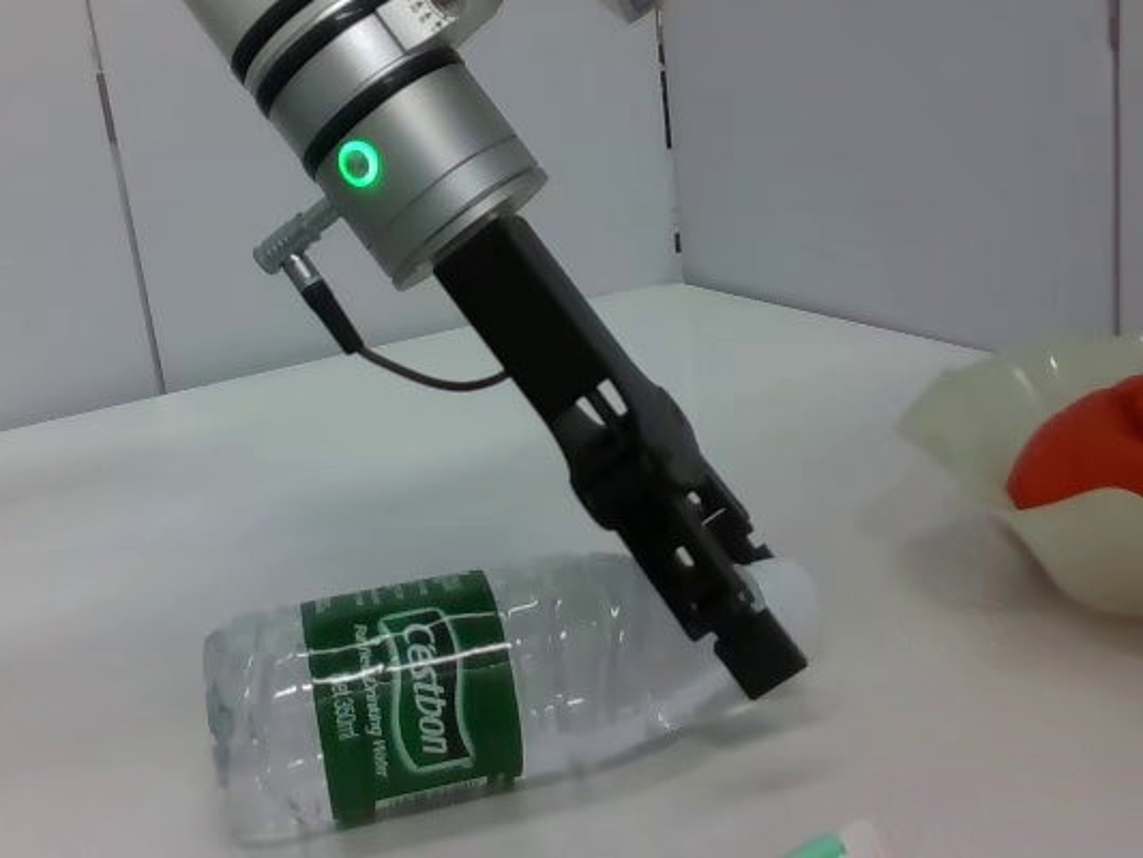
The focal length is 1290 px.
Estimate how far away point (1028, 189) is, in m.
0.680
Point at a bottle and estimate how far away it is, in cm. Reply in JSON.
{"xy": [361, 706], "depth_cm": 34.6}
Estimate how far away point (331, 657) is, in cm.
35.1
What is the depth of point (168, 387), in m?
0.891
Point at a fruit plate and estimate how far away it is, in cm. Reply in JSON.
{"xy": [981, 412], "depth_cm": 49.3}
